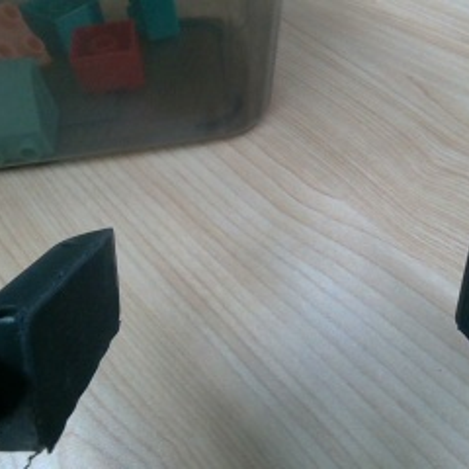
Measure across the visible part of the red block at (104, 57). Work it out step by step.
True size ≈ 2.5 cm
Opposite edges: (71, 62), (139, 53)
Size in the image = √((139 − 71)² + (62 − 53)²) = 69 px
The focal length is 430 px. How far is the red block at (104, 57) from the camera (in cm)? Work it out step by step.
Distance = focal length × true size / size in the image = 430 × 2.5 / 69 = 15.6 cm
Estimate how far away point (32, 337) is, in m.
0.062
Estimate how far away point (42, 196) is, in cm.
18.5
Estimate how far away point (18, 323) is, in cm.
6.1
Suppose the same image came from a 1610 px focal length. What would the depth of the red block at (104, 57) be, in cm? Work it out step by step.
Distance = focal length × true size / size in the image = 1610 × 2.5 / 69 = 58.3 cm
